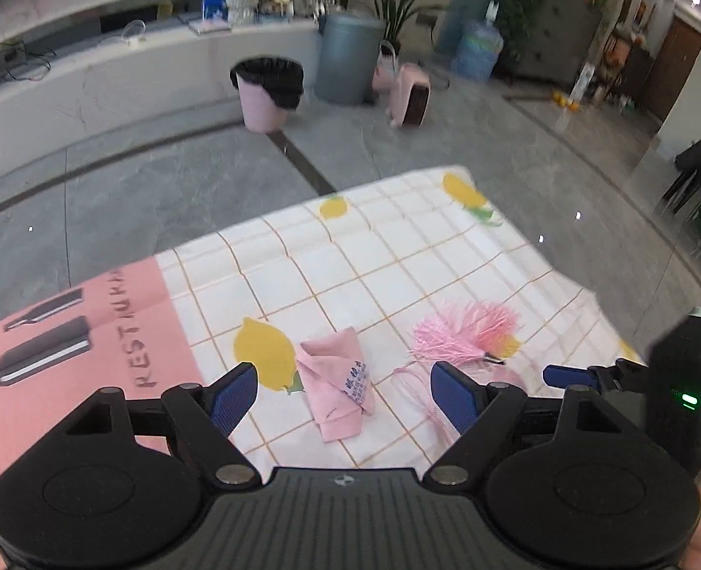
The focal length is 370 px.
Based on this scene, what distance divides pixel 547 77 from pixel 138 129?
291.3 centimetres

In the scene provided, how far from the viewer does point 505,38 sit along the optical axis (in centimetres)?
193.7

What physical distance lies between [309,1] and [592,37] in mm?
2688

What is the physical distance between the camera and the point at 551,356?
292mm

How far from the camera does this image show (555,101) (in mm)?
2344

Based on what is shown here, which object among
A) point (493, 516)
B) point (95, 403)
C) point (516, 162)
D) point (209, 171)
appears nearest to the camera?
point (493, 516)

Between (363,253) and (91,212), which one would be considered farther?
(91,212)

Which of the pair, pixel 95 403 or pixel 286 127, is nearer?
pixel 95 403

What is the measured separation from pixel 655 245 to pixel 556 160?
678 mm

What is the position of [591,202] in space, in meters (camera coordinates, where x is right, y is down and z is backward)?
(1.099, -0.369, -1.369)

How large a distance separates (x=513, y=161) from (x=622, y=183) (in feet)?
3.129

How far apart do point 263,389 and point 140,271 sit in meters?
0.142

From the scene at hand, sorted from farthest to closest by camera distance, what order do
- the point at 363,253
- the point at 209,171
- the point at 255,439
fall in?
the point at 209,171, the point at 363,253, the point at 255,439

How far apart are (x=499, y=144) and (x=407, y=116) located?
481 mm

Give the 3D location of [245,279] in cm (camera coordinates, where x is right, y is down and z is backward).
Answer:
(-8.3, -0.4, -28.3)

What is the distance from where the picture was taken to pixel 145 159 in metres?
0.995

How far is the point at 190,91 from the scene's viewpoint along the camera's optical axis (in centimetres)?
115.9

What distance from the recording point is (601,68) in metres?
3.012

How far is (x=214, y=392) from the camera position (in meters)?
0.098

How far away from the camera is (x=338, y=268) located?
1.016 ft

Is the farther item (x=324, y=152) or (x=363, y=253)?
(x=324, y=152)

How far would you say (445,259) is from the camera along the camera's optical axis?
1.129 feet

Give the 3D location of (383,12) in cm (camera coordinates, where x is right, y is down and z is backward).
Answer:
(17.2, -134.3, -142.8)
